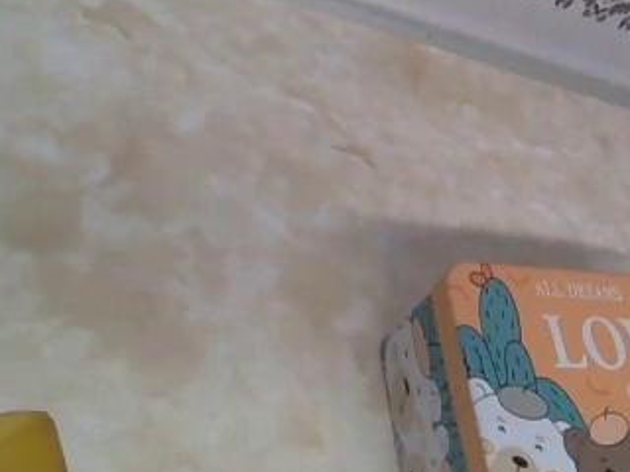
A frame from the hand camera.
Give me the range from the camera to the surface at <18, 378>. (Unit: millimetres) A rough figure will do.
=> roughly 321 millimetres
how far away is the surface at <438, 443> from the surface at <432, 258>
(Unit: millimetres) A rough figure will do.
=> roughly 129 millimetres
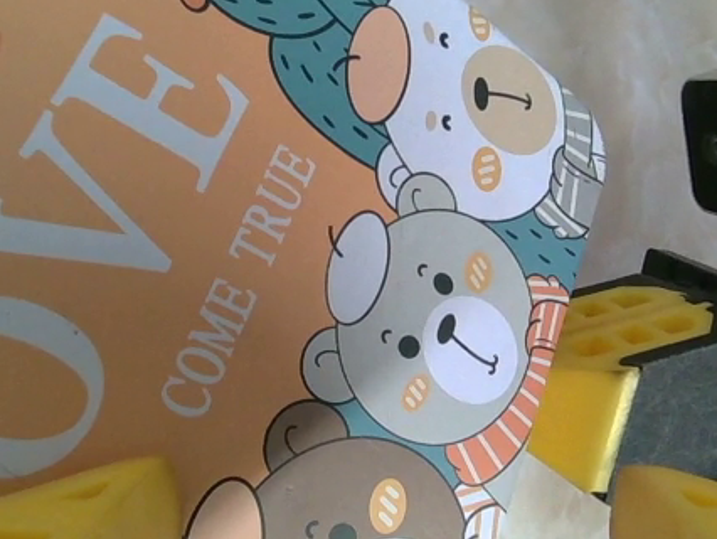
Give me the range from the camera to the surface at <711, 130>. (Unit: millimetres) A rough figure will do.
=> roughly 174 millimetres
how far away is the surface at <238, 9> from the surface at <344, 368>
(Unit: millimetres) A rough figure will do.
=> roughly 60 millimetres
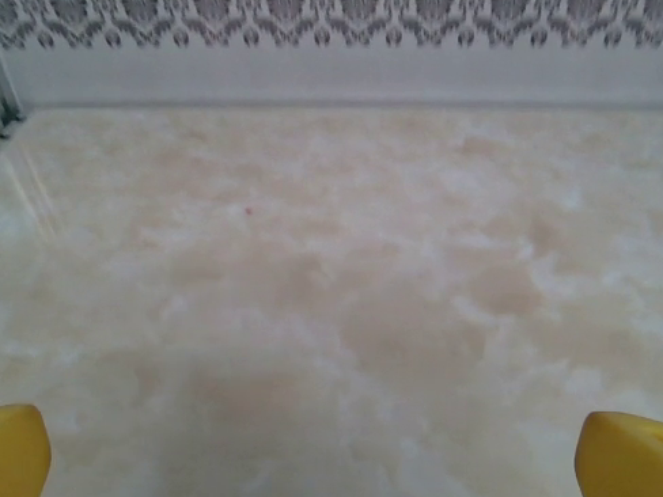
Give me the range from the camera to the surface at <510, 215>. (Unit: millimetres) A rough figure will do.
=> roughly 341 millimetres
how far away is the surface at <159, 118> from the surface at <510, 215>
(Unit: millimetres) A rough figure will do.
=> roughly 282 millimetres
